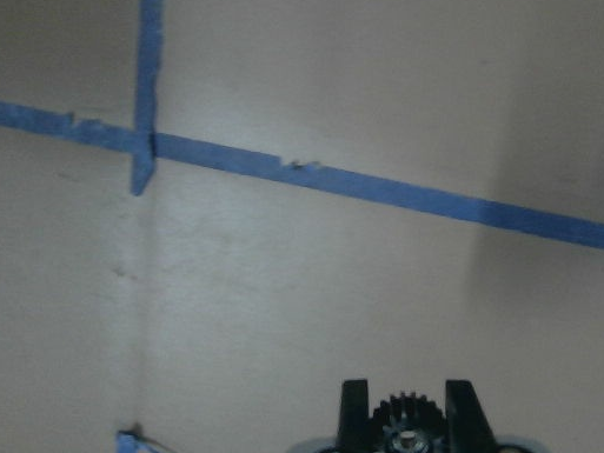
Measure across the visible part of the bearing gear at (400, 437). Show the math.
Actual size ~ 1.7 cm
Edges: (373, 437), (445, 437)
Apparent size = 445 - 373 = 72 px
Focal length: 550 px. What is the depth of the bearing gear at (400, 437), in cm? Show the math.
Distance from the camera = focal length * actual size / apparent size = 550 * 1.7 / 72 = 13.0 cm
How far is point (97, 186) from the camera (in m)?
0.22
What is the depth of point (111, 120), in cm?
21.5
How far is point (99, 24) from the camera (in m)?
0.20
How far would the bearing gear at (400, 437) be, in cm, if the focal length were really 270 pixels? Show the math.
Distance from the camera = focal length * actual size / apparent size = 270 * 1.7 / 72 = 6.4 cm
